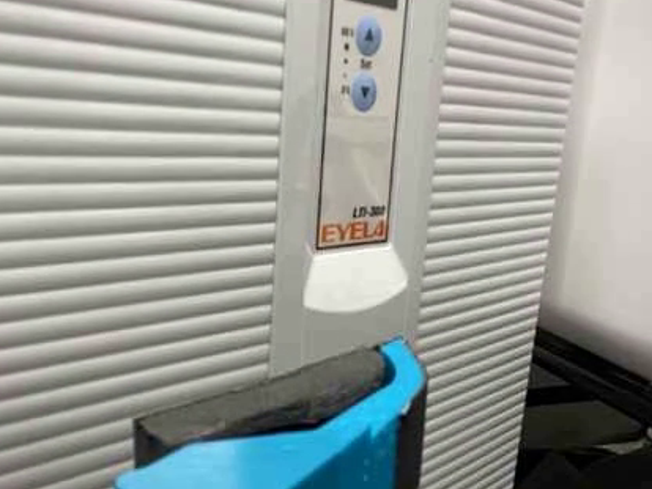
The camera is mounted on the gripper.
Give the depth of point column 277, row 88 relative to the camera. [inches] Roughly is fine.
Roughly 9 in from the viewpoint.
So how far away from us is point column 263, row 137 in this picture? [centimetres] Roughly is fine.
Depth: 23 cm.
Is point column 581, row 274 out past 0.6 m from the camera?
No.
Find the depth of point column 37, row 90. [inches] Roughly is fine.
Roughly 7 in from the viewpoint.
